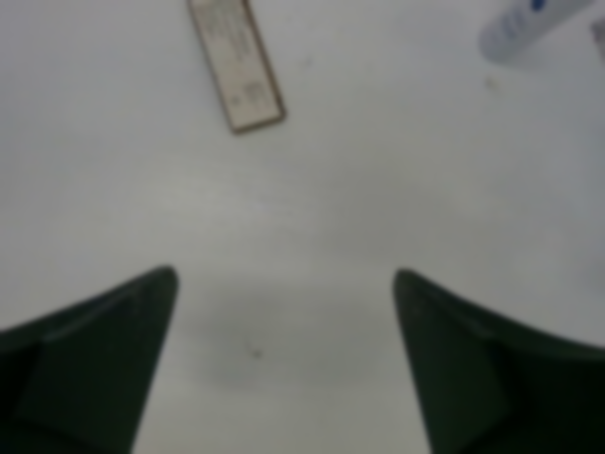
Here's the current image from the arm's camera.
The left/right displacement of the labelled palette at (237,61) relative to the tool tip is 2.0 in to the left.
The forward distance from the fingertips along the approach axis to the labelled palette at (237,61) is 9.5 in.
